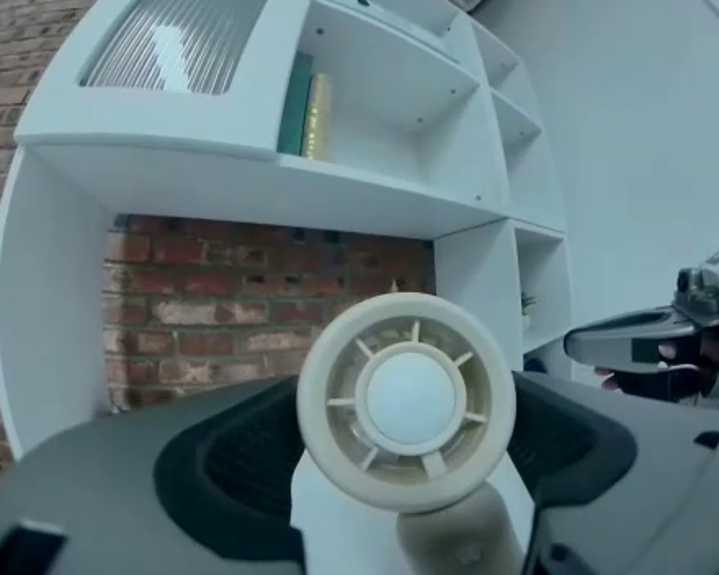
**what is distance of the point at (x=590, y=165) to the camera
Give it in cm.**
approx. 56.3cm

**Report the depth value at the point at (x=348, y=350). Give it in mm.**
approx. 72mm

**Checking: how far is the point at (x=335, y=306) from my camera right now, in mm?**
approx. 613mm

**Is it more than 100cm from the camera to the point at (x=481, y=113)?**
no

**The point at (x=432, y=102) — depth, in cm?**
approx. 49.7cm

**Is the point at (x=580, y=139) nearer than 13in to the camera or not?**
no

